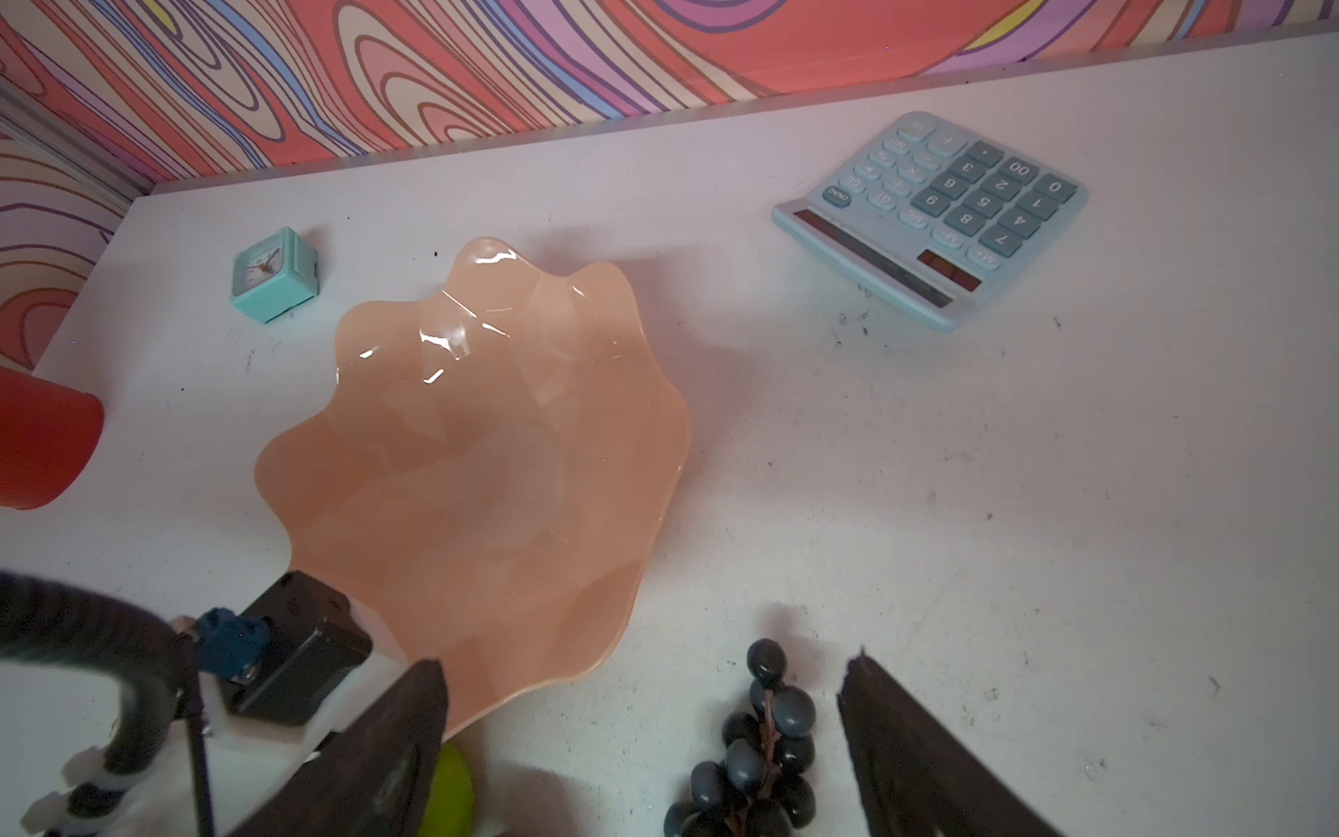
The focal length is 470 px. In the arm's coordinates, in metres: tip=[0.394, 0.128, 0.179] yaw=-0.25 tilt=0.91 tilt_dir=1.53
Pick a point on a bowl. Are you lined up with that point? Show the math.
Bowl: pixel (507, 340)
Going straight down, the gripper lands at: (720, 657)
Offset right in the image: about -0.126 m
Offset up in the image: about 0.178 m
Image right, in the arm's axes = (cos(yaw), sin(yaw)) = (cos(-0.25), sin(-0.25)) = (0.969, -0.247)
Image up, in the arm's axes = (-sin(yaw), cos(yaw)) = (0.247, 0.969)
Move = offset right * image right + offset up * image up = -0.126 * (0.969, -0.247) + 0.178 * (0.247, 0.969) = (-0.078, 0.204) m
Target = tip + move = (0.394, 0.128) + (-0.078, 0.204) = (0.316, 0.332) m
Distance to move = sqrt((-0.078)^2 + 0.204^2) = 0.218 m
Lined up (within 0.02 m)? 0.218 >= 0.02, so no
